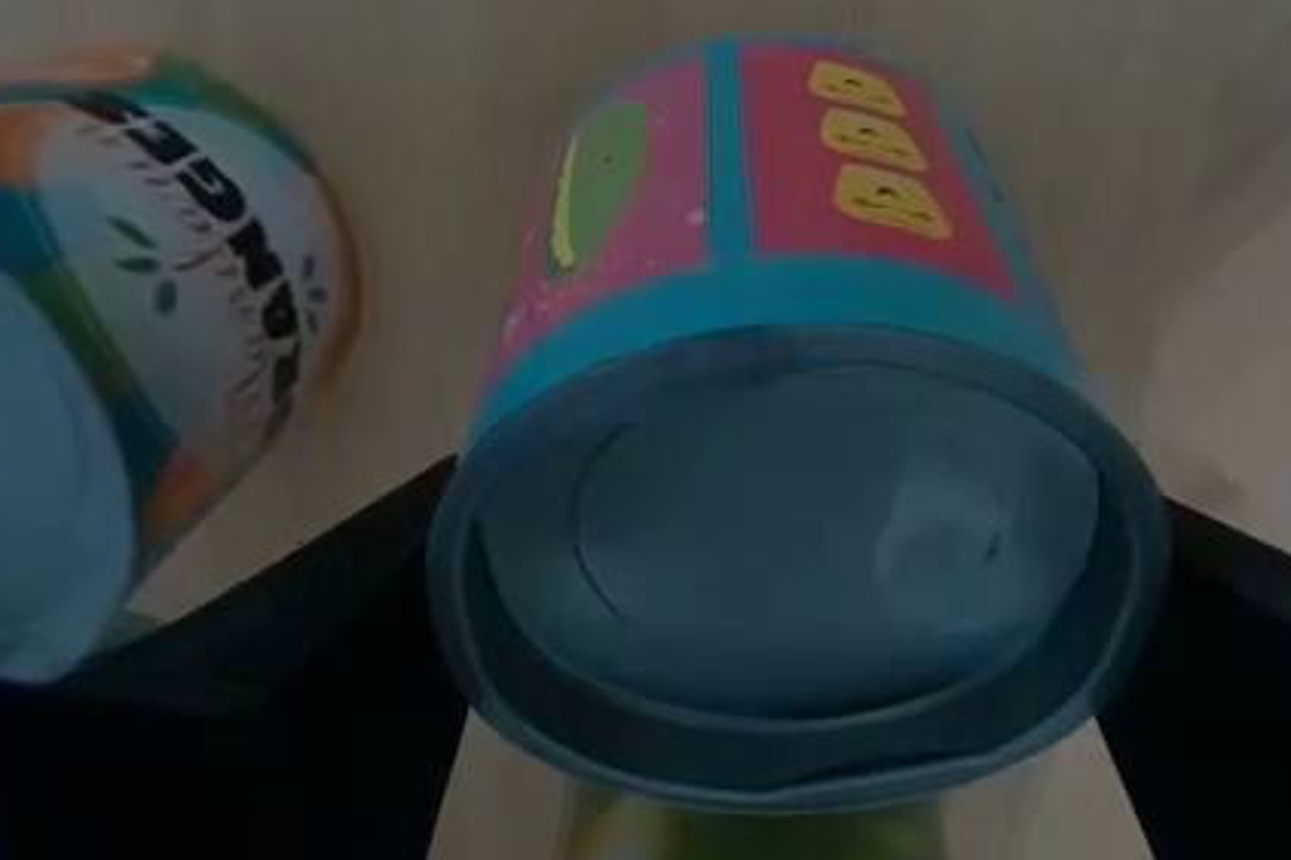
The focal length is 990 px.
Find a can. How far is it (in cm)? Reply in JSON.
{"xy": [799, 546], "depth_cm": 9.6}
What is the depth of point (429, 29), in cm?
13.1
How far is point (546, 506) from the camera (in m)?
0.093
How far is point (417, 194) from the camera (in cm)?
14.1
